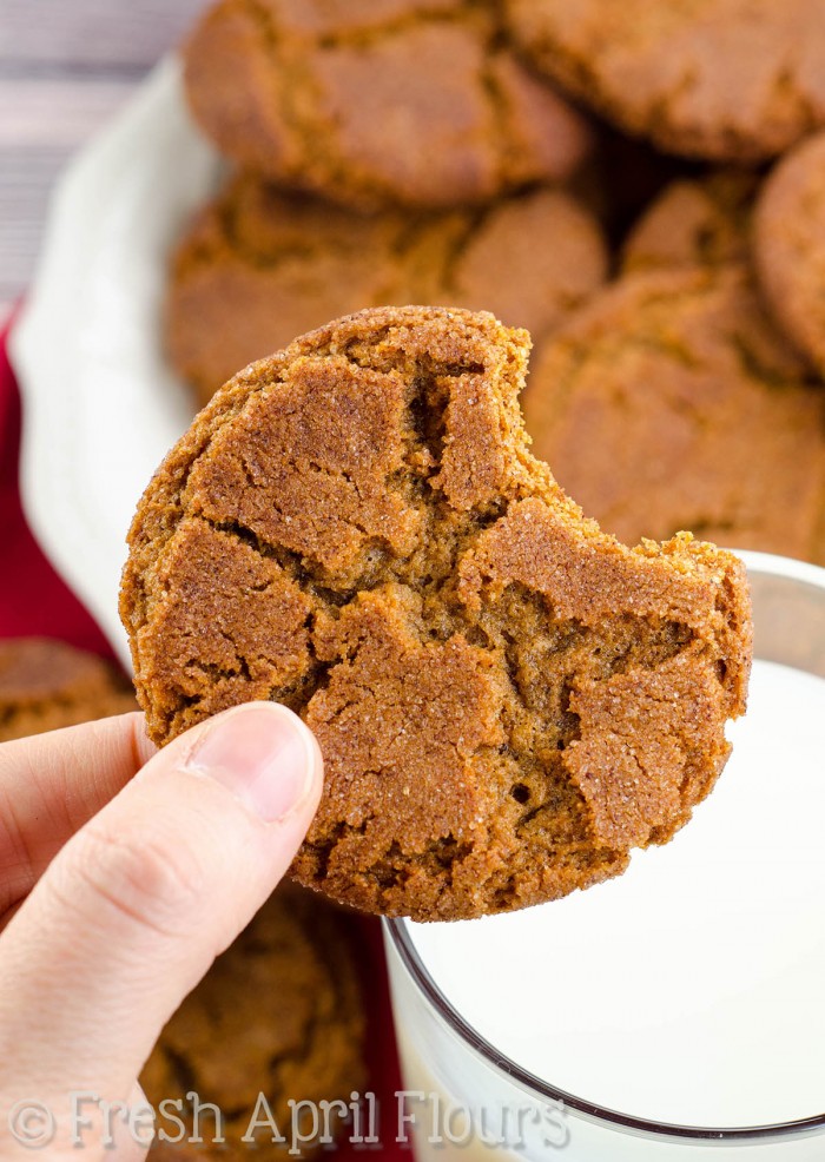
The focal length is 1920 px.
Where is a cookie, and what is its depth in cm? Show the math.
Pixel: (433, 619)
Endpoints: (211, 407), (664, 840)
Apparent size = √((664 − 211)² + (840 − 407)²) = 627 px
Physical size ≈ 7.6 cm
Distance = focal length × physical size ÷ apparent size = 1920 × 7.6 ÷ 627 = 23.3 cm
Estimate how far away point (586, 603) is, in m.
0.232
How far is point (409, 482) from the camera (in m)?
0.237
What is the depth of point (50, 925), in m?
0.222
